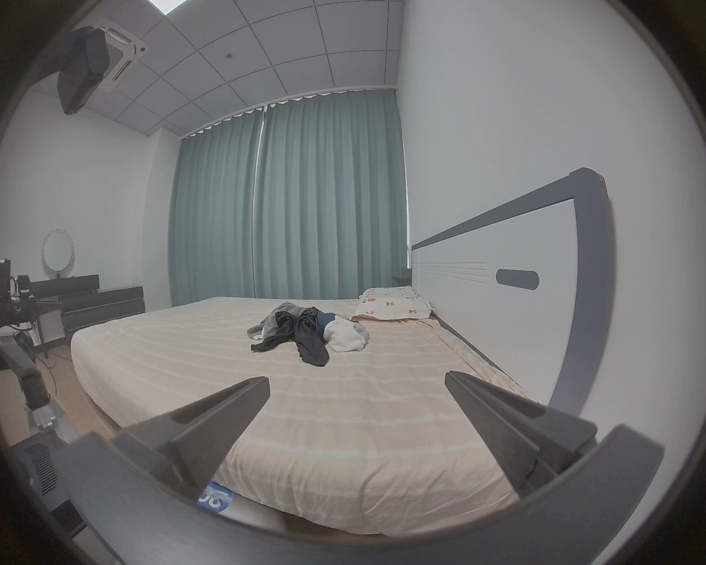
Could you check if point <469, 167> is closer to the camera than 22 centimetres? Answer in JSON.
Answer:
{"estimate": false}
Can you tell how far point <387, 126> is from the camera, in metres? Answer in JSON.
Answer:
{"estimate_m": 1.729}
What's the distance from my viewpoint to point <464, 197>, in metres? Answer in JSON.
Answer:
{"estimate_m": 0.616}
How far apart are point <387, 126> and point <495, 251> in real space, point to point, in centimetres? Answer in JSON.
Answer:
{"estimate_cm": 209.4}
